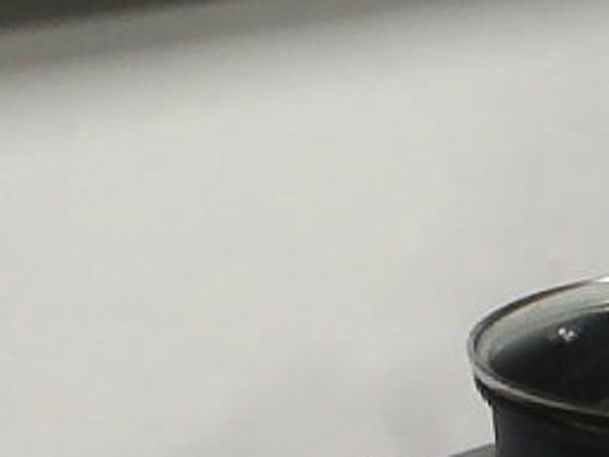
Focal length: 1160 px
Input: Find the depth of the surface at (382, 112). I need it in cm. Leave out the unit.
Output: 63.6
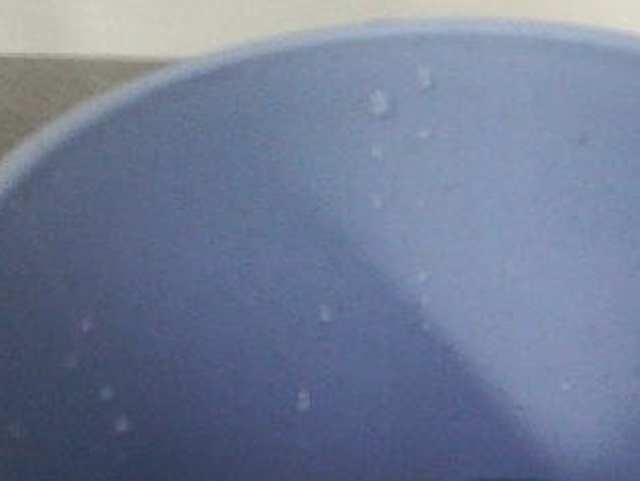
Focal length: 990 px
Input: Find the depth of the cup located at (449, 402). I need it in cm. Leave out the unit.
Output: 12.7
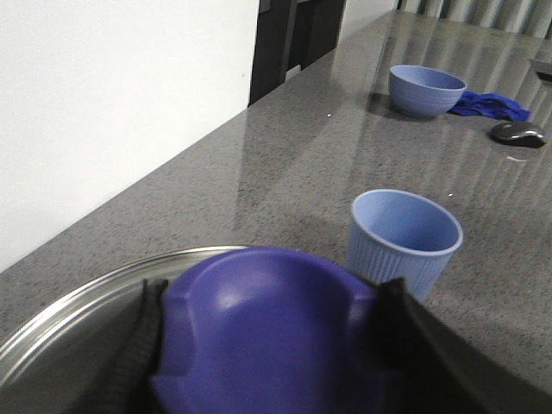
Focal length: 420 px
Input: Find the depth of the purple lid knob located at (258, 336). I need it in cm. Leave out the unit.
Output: 11.0
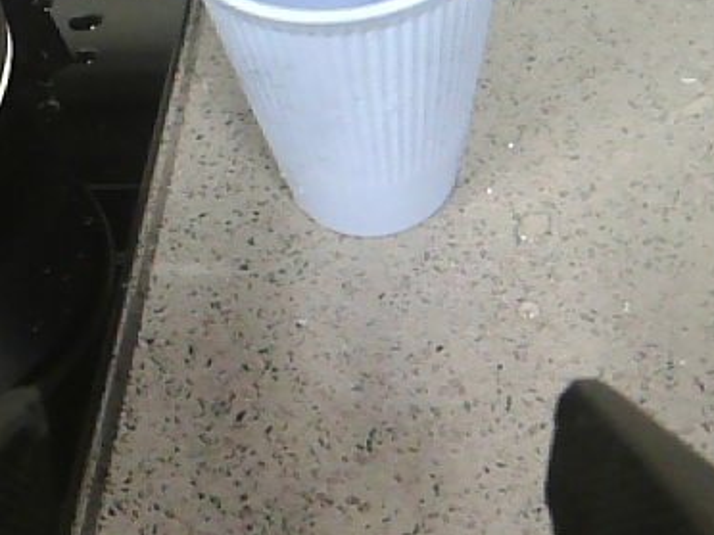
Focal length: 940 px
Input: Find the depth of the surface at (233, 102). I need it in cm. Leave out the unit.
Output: 33.7
